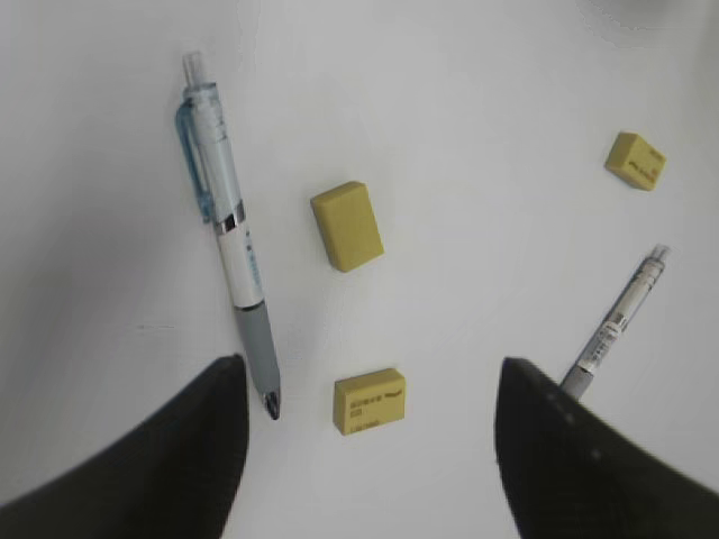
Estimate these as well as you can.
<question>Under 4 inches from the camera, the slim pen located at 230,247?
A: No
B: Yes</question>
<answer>A</answer>
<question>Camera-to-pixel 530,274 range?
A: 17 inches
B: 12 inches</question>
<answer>B</answer>
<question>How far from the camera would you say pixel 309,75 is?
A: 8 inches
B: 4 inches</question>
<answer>A</answer>
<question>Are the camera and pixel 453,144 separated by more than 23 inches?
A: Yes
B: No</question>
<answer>B</answer>
